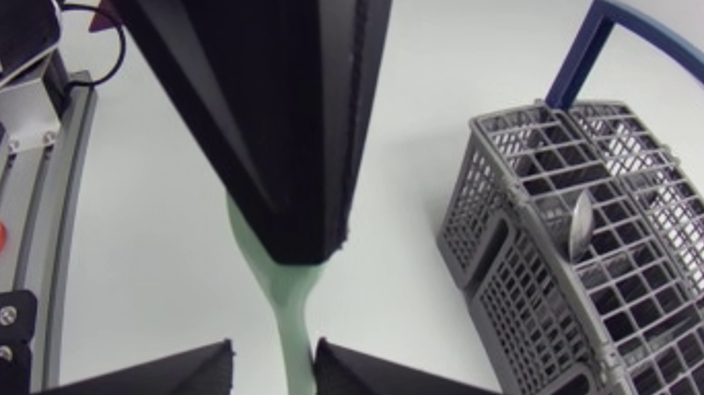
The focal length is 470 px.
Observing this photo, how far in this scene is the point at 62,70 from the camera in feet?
1.25

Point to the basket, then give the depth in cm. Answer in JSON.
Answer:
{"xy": [630, 274], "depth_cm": 20.6}

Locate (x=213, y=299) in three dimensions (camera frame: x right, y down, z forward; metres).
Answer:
(-0.097, 0.071, 0.313)

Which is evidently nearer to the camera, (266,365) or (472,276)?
(266,365)

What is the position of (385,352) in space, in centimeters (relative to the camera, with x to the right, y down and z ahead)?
(2.4, 10.2, 29.8)

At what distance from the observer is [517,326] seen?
0.26 metres

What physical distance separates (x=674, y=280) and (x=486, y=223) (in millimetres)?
121

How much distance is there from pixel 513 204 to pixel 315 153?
191mm

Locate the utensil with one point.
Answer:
[291,324]

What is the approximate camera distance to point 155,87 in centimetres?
47.1

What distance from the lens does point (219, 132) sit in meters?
0.07

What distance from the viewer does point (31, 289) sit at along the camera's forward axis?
0.26m

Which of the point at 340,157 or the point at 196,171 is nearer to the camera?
the point at 340,157

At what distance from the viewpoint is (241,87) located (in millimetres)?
74

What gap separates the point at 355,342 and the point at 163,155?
0.24 metres

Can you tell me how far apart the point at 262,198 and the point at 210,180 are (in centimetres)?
32.3

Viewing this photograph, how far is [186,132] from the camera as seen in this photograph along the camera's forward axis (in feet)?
1.39

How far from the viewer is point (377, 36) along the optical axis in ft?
0.30

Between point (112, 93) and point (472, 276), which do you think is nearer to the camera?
point (472, 276)
